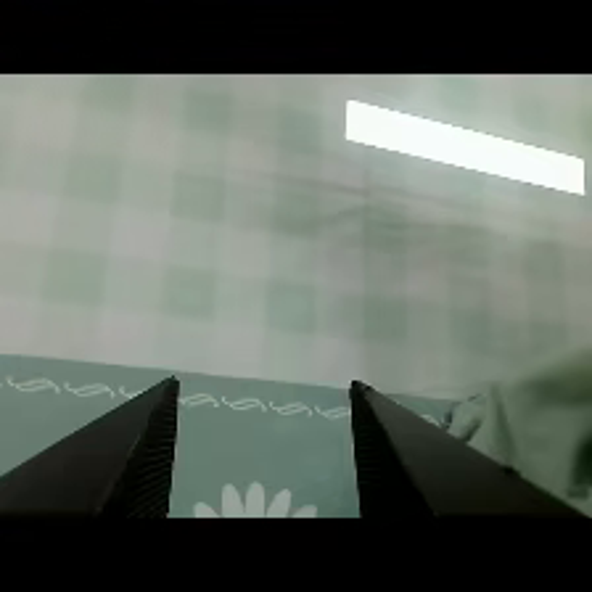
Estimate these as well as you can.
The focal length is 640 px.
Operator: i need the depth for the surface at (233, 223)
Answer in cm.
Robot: about 48.0 centimetres
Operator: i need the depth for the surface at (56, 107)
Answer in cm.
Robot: about 46.6 centimetres
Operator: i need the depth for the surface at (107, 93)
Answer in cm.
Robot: about 48.2 centimetres
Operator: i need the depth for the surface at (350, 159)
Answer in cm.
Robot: about 53.2 centimetres
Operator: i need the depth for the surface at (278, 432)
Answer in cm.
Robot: about 44.1 centimetres
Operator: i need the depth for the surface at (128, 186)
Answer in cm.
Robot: about 46.4 centimetres
